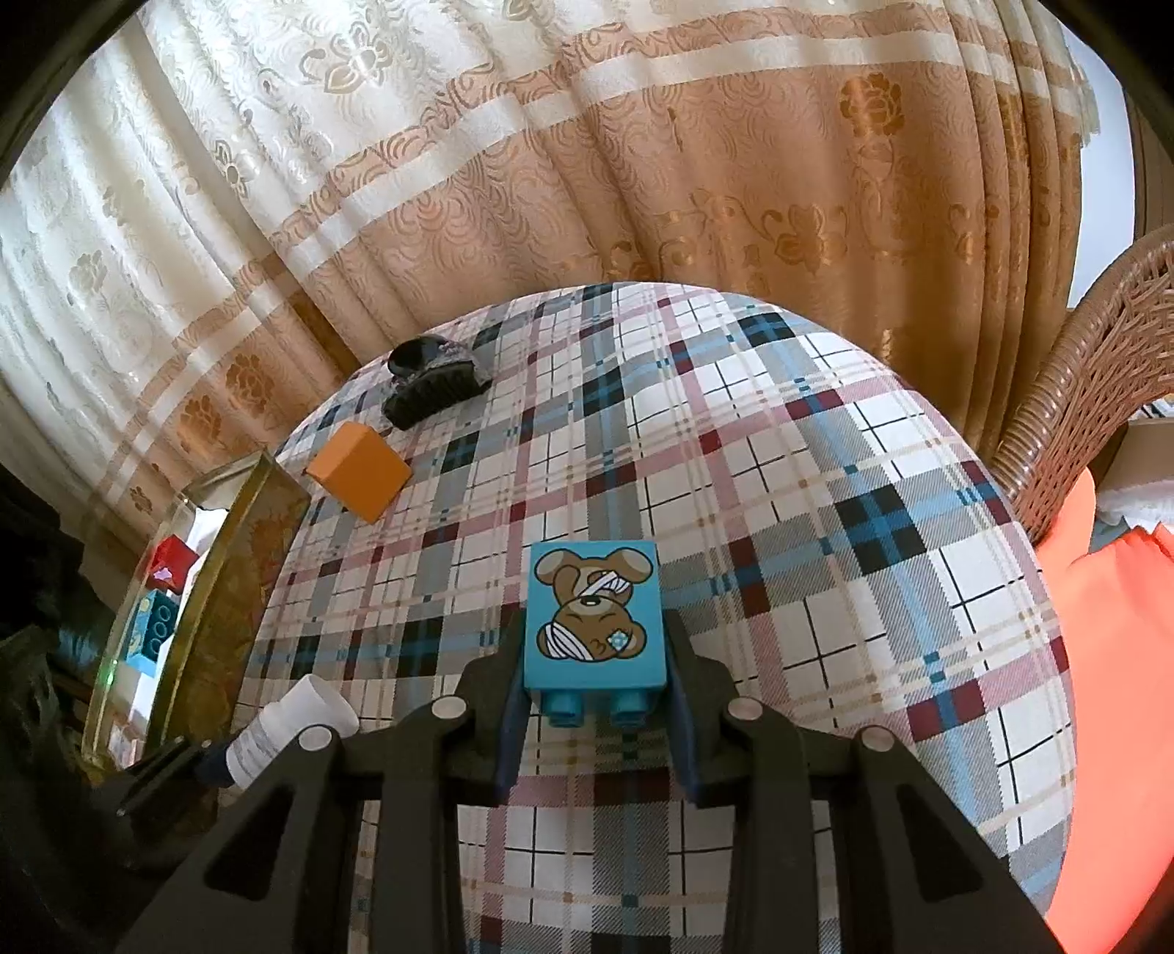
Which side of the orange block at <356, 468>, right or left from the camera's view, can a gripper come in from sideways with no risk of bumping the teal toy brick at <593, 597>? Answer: Left.
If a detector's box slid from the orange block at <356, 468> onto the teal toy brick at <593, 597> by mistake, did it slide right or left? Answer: Right.
